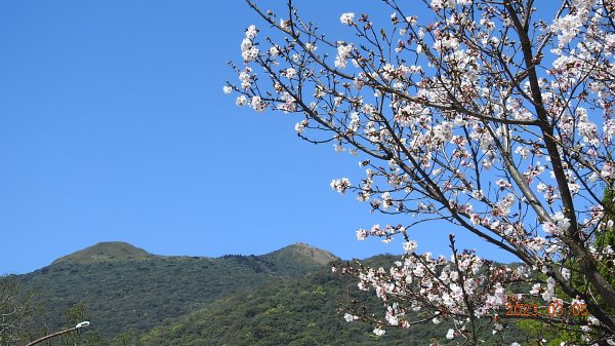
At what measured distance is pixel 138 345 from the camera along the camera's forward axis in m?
60.3

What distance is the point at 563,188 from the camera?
17.6 ft

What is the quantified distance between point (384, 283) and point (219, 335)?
5502 centimetres

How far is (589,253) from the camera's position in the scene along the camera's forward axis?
5352 mm

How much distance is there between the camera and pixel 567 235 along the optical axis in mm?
5367

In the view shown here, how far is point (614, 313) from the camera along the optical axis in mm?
6711

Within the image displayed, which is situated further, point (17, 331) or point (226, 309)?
point (226, 309)

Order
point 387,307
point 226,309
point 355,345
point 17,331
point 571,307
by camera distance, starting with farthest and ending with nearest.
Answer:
point 226,309
point 355,345
point 17,331
point 387,307
point 571,307

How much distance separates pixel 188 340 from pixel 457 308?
57443 millimetres

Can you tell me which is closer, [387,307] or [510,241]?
[510,241]

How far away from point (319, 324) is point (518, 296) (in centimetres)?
5398

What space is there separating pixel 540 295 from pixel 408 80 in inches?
88.6

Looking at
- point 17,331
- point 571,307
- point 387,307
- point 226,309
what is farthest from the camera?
point 226,309

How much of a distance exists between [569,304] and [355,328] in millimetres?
50797

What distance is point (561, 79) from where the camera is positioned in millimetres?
7176

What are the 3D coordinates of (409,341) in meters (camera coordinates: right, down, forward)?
(7.16, 11.80, 47.41)

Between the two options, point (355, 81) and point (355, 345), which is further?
point (355, 345)

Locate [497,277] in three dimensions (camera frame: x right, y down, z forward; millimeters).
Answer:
(1735, 954, 6160)

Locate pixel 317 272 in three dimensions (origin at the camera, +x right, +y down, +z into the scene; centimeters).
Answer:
(112, 1142, 7756)

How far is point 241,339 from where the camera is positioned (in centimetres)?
5603

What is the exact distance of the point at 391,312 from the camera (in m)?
6.89

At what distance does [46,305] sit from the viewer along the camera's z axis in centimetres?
7994

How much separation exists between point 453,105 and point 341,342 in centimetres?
4816
